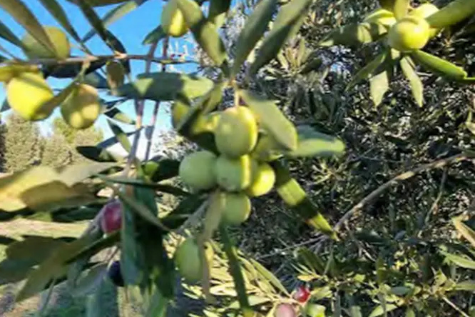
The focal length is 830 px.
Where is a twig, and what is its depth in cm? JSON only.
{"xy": [396, 181], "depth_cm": 70.5}
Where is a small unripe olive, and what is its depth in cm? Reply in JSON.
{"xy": [236, 132], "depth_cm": 36.1}
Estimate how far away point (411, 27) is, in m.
0.433
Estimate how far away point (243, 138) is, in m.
0.361
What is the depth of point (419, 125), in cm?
96.4
